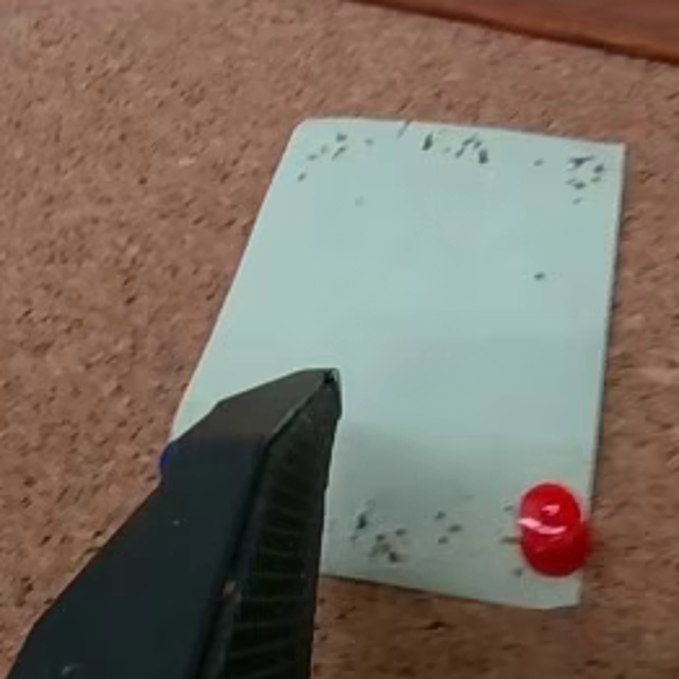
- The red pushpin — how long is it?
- around 0.010 m
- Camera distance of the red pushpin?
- around 0.109 m
